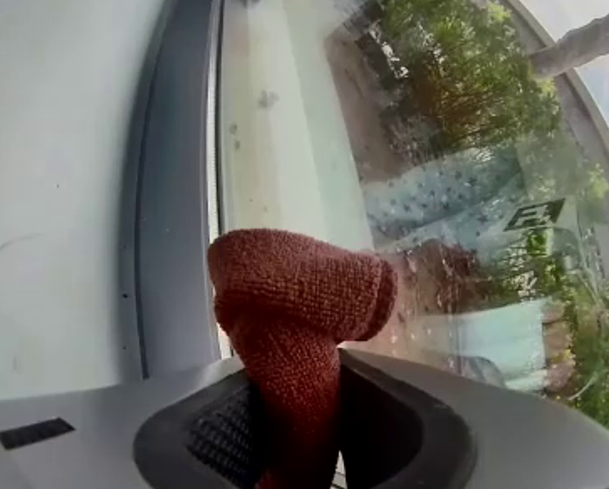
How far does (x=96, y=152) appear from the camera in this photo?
0.235m

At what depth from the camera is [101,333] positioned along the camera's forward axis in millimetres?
209

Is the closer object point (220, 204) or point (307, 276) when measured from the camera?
point (307, 276)

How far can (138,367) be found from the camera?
0.738 ft

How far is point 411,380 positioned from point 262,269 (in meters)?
0.061

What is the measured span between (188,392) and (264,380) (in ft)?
0.081

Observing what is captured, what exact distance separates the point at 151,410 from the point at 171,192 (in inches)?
9.19

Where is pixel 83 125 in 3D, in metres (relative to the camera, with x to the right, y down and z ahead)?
(-0.264, -0.135, 0.226)

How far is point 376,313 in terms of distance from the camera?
0.286 ft

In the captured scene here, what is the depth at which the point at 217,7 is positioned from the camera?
339 millimetres

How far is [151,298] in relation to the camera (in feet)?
0.750

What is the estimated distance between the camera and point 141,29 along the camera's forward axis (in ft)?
0.953

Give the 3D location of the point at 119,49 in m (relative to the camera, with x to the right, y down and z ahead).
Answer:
(-0.277, -0.281, 0.265)

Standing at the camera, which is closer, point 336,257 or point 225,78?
point 336,257

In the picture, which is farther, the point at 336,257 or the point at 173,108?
the point at 173,108

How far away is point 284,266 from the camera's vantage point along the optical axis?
8.6 centimetres

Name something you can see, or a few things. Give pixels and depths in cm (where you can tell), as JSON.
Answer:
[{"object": "glass", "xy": [484, 118]}, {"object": "rust-red cloth", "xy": [291, 301], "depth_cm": 8.2}]
